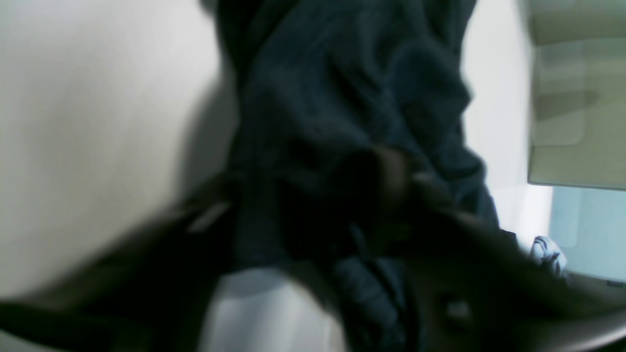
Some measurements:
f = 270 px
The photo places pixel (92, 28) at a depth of 3 inches.
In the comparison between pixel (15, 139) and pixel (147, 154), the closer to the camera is pixel (15, 139).
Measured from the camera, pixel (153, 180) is 3 inches away.
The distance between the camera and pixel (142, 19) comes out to 3 inches.
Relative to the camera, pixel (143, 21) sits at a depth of 3 inches.
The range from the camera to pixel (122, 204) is 3 inches.
